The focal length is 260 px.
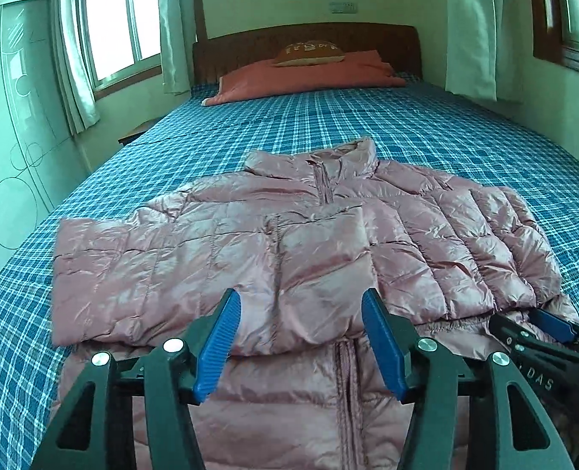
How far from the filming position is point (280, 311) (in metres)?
0.17

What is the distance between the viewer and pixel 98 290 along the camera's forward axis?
0.20 m

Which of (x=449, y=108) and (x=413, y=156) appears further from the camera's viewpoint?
(x=449, y=108)

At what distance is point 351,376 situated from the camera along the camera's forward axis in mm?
144

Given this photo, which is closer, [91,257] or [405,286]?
[405,286]

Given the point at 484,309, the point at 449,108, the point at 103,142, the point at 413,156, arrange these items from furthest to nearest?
the point at 103,142
the point at 449,108
the point at 413,156
the point at 484,309

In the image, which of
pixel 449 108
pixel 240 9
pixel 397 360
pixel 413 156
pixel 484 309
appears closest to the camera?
pixel 397 360

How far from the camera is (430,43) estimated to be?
1.11 meters

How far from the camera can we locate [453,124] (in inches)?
21.32

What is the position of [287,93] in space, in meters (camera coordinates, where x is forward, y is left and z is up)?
(1.082, 0.015, 0.639)

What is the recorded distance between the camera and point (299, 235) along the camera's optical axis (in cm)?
23.2

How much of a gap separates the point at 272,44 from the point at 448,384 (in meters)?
1.74

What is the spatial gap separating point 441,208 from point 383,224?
68 millimetres

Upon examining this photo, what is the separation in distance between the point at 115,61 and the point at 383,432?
2.54 metres

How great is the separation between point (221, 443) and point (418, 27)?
6.510ft

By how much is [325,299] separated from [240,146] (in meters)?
0.45

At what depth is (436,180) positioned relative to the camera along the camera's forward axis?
0.937 ft

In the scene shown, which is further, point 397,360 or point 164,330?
point 164,330

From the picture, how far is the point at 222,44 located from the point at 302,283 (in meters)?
1.72

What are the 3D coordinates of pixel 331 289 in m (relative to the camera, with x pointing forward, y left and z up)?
(0.179, -0.029, -0.037)

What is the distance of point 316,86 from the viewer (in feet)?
3.42

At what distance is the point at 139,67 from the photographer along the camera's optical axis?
4.895ft

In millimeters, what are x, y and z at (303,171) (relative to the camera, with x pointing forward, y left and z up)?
(344, -18, 85)
